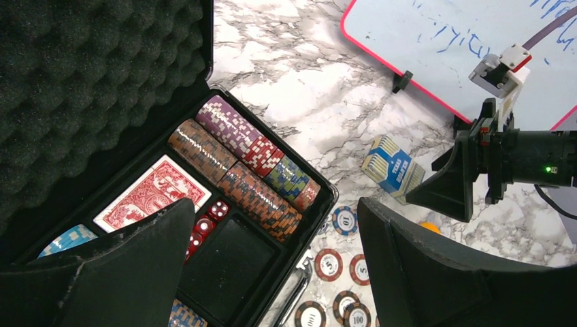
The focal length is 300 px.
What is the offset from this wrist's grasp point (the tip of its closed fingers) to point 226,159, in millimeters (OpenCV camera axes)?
(-61, -27, 162)

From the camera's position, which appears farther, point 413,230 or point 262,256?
point 262,256

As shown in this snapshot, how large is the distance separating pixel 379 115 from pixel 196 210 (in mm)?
331

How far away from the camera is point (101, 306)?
0.243ft

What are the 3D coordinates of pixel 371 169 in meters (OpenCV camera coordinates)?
(0.117, 0.004, 0.427)

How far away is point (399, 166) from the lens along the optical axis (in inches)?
17.41

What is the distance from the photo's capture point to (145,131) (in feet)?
0.960

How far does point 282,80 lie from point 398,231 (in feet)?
1.201

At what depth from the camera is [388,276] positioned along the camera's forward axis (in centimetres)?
10.5

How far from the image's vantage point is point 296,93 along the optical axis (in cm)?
43.2

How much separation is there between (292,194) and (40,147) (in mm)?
228

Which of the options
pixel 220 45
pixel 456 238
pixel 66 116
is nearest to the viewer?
pixel 66 116

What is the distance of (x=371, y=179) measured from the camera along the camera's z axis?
44.1cm

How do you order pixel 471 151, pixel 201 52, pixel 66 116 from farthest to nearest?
pixel 201 52 > pixel 471 151 > pixel 66 116

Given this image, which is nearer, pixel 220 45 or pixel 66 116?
pixel 66 116

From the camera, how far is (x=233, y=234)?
0.330 metres

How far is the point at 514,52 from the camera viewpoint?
0.891 feet

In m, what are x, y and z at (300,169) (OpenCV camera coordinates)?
(0.011, 0.003, 0.348)

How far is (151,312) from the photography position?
0.331 feet

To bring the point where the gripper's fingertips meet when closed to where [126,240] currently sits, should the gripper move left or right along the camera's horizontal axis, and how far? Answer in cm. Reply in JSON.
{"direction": "left", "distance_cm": 4.3}

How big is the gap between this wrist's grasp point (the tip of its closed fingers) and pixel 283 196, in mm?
194

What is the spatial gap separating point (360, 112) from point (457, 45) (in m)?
0.194

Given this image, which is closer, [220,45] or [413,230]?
[413,230]

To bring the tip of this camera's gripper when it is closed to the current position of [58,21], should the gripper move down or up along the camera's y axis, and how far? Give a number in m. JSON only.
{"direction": "up", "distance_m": 0.103}

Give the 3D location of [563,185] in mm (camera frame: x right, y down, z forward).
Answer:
(268, 18, 286)

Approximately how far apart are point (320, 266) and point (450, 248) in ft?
0.990

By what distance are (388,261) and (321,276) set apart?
0.908 feet
